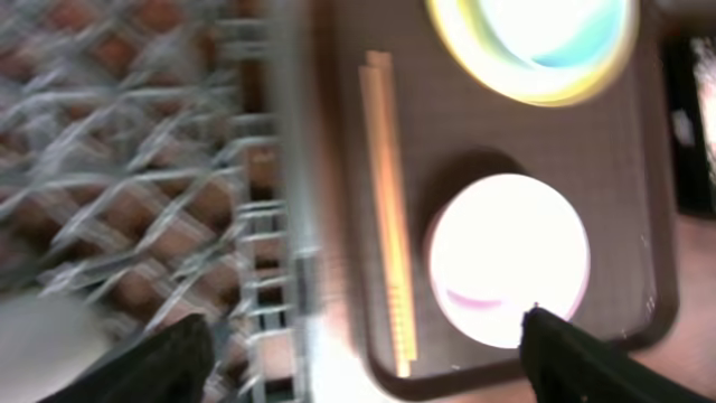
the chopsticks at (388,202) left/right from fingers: 2.2cm right
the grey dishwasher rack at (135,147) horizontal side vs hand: left
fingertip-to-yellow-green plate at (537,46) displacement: 15.1cm right / 5.6cm up / 26.4cm forward
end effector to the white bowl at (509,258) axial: 17.5cm
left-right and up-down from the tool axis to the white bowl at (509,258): 12.2cm right / 9.9cm down
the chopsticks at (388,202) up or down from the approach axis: down
